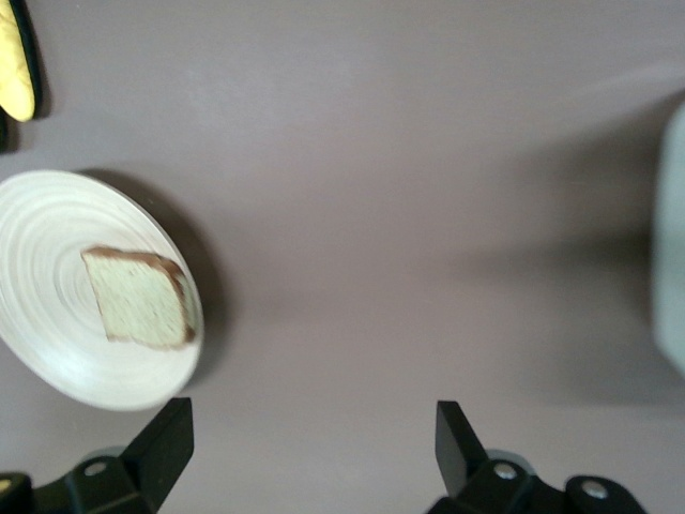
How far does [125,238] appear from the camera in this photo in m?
0.450

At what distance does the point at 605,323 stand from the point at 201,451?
0.518m

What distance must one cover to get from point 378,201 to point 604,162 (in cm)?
19.6

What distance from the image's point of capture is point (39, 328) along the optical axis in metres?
0.527

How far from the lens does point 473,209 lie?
0.383 meters

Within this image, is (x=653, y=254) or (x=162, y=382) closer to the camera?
(x=653, y=254)

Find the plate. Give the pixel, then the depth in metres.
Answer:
(43, 311), 0.519 metres

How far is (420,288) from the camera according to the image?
41.9 centimetres

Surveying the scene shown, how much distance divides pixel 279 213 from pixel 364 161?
10.3cm

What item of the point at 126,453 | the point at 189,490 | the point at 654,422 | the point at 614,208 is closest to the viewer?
the point at 126,453

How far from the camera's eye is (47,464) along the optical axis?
654mm

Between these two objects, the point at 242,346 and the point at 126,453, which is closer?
the point at 126,453

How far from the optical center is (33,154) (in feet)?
1.525

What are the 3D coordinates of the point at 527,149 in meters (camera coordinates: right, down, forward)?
(0.157, -0.094, 0.356)

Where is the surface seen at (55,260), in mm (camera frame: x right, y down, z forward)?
(-346, 2, 489)

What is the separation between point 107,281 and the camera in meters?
0.450

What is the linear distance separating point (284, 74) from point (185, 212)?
18.1 centimetres

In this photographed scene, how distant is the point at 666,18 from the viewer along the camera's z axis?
307 mm
